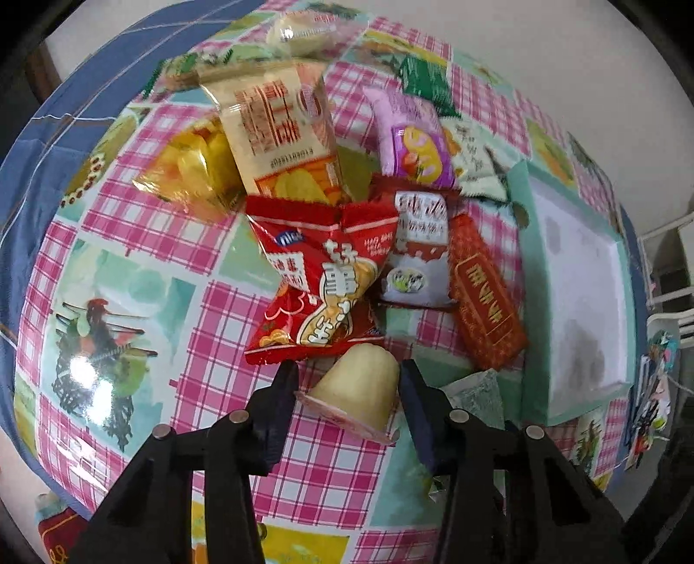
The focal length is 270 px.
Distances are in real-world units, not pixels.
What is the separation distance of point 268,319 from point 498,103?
37.7 centimetres

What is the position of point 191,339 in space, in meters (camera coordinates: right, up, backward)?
(-0.082, -0.022, -0.124)

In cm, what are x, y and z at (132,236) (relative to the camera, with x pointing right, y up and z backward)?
(-13.2, 3.8, -12.3)

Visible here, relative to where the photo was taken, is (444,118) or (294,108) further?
(444,118)

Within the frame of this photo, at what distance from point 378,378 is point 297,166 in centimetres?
10.2

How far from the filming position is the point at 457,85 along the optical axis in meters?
0.222

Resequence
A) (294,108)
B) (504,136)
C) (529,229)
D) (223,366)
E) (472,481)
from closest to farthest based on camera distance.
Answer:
(472,481) < (294,108) < (223,366) < (529,229) < (504,136)

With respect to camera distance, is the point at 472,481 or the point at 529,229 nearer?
the point at 472,481

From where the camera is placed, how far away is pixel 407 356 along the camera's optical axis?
151 millimetres

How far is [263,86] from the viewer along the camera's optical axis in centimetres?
8.8

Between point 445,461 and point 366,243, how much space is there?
0.089 metres

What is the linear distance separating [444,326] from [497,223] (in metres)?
0.108

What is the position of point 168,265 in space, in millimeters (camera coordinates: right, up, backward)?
(-100, 19, -127)

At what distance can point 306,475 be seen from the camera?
121 millimetres

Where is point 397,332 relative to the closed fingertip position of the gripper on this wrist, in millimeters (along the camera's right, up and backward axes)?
(30, 14, -22)

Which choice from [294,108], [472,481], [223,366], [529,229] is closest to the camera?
[472,481]

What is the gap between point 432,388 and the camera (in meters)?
0.094

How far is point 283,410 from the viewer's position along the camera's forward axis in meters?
0.087

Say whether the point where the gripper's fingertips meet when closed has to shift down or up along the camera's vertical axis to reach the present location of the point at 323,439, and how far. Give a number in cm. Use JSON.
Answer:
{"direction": "down", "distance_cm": 4.1}

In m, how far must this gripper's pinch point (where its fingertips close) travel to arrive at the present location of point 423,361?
0.053

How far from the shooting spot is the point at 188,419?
0.114 meters

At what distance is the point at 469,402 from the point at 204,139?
0.189 m

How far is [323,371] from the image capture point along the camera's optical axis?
5.39 inches

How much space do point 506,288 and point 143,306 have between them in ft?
0.772

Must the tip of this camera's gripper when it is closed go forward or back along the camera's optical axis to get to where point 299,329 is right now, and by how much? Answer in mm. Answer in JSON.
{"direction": "back", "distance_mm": 20}

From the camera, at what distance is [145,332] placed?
0.117 meters
